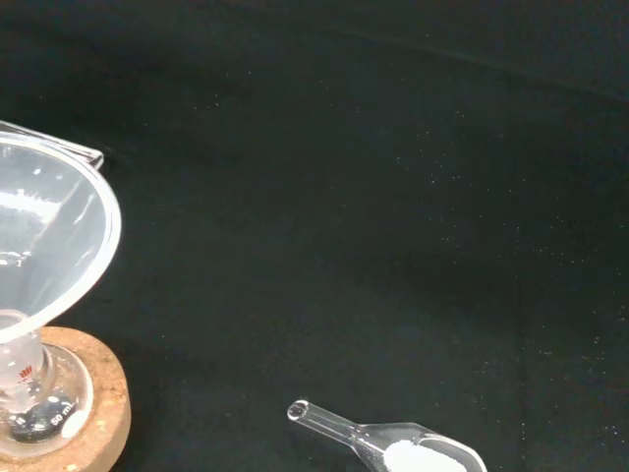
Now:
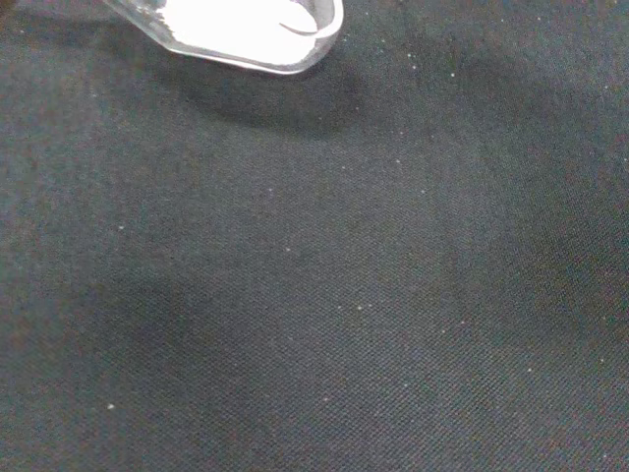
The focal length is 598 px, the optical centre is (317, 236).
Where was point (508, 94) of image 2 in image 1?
out of view
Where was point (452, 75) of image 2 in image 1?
out of view
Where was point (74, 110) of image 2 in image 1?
out of view
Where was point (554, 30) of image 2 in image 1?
out of view
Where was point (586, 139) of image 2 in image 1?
out of view
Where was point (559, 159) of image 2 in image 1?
out of view
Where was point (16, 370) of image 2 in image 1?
out of view
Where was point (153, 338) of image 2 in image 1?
out of view
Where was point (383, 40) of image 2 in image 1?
out of view
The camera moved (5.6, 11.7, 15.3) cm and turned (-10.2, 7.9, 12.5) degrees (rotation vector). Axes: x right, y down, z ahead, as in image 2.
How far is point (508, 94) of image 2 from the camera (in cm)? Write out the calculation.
Same point in image 1: out of view, so can't triangulate
Estimated depth ≈ 18.9 cm
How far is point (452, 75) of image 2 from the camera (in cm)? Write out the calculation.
Same point in image 1: out of view, so can't triangulate
Estimated depth ≈ 18.9 cm
